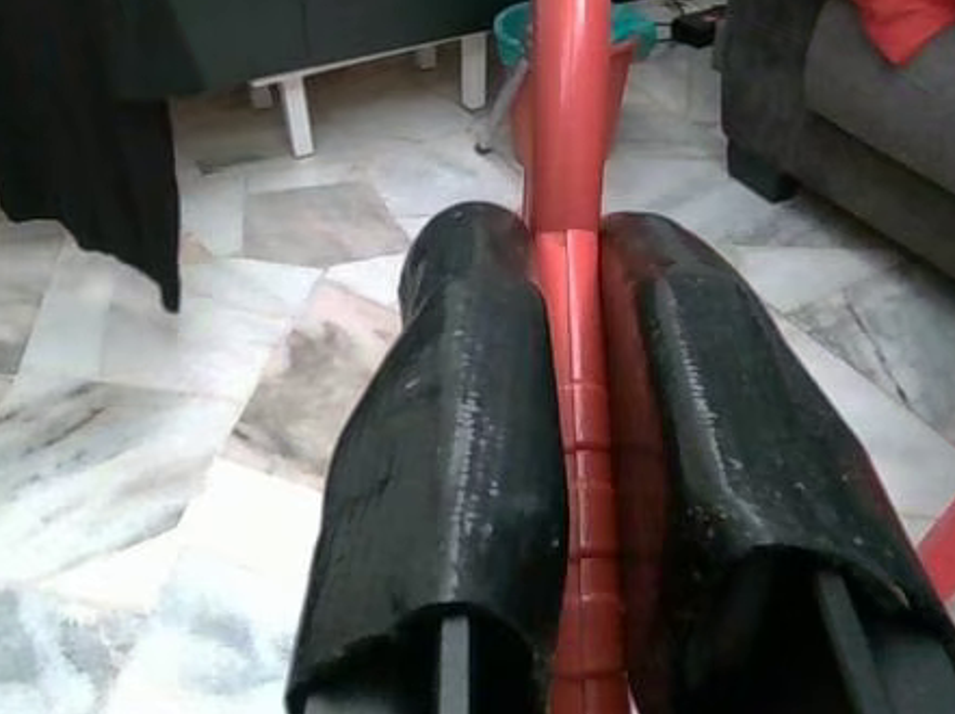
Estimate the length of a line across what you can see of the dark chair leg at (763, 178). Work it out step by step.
True span ≈ 11.8 cm
Endpoints: (729, 157), (791, 196)
Span in pixels = √((791 − 729)² + (196 − 157)²) = 73 px
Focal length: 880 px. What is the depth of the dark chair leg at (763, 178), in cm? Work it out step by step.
Depth = focal length × true span / span in pixels = 880 × 11.8 / 73 = 142.2 cm
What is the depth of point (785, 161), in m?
1.331
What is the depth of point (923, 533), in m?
0.927
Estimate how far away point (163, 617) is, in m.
0.900
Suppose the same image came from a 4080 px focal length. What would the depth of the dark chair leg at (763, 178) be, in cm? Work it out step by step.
Depth = focal length × true span / span in pixels = 4080 × 11.8 / 73 = 659.5 cm
